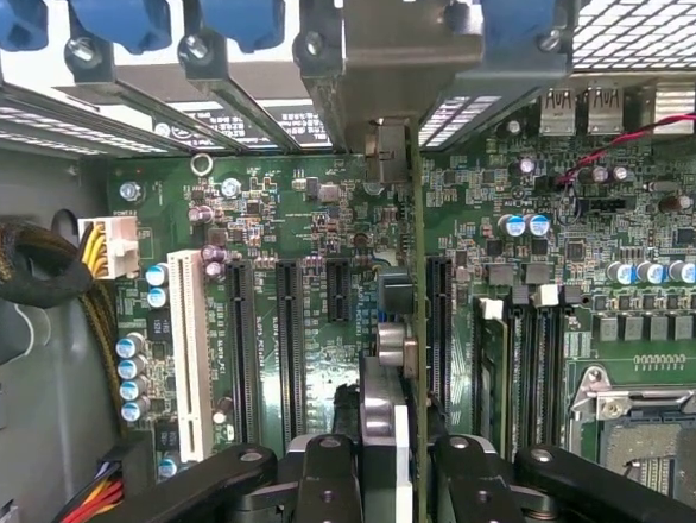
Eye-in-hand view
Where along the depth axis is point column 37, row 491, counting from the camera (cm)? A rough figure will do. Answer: 16
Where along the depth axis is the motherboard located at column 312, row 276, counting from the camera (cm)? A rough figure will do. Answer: 19
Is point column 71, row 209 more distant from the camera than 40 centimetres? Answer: no
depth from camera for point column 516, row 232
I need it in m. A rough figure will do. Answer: 0.18
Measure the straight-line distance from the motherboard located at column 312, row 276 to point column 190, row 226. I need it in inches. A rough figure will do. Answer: 2
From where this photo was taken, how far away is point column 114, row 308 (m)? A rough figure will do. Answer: 0.20
